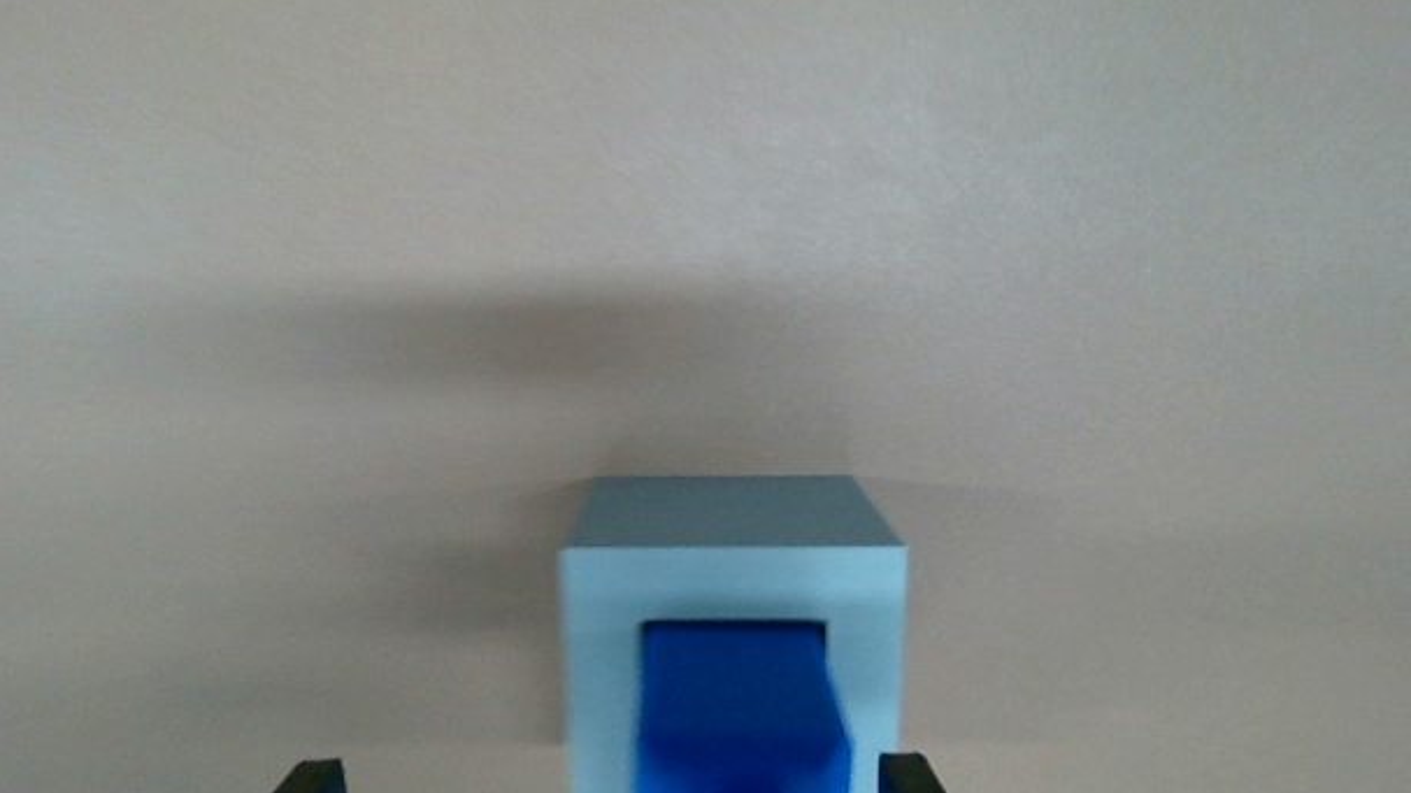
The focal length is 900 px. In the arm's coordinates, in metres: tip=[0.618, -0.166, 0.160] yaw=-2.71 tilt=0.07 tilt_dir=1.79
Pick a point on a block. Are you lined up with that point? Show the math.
Block: at (742, 740)
Spot straight below the gripper: (646, 579)
Error right in the picture ≈ 0.023 m
Error up in the picture ≈ -0.016 m
Picture right, in the arm's axes = (cos(yaw), sin(yaw)) = (cos(-2.71), sin(-2.71)) = (-0.908, -0.418)
Picture up, in the arm's axes = (-sin(yaw), cos(yaw)) = (0.418, -0.908)
Move = error right · picture right + error up · picture up = 0.023 · (-0.908, -0.418) + (-0.016) · (0.418, -0.908) = (-0.028, 0.005) m
Target = tip + move = (0.618, -0.166) + (-0.028, 0.005) = (0.590, -0.161) m
Length of the move = √((-0.028)² + 0.005²) = 0.028 m
Lined up (within 0.02 m)? 0.028 ≥ 0.02, so no
